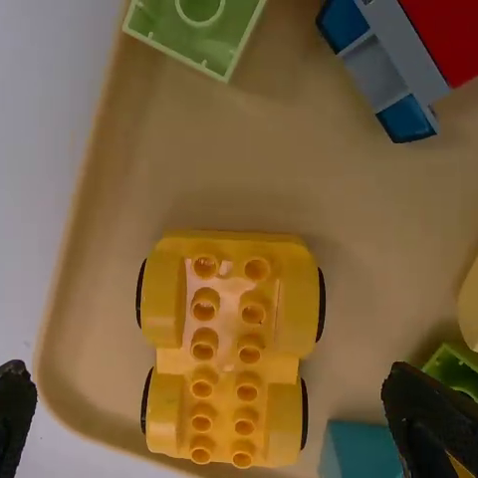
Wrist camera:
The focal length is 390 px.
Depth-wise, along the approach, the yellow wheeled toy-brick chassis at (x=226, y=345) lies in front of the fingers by 4cm.
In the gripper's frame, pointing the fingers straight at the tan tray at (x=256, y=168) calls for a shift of 2cm right and 4cm up.
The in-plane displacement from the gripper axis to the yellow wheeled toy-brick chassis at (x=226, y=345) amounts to 1cm right and 2cm down.
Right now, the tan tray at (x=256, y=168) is 8cm from the gripper tips.
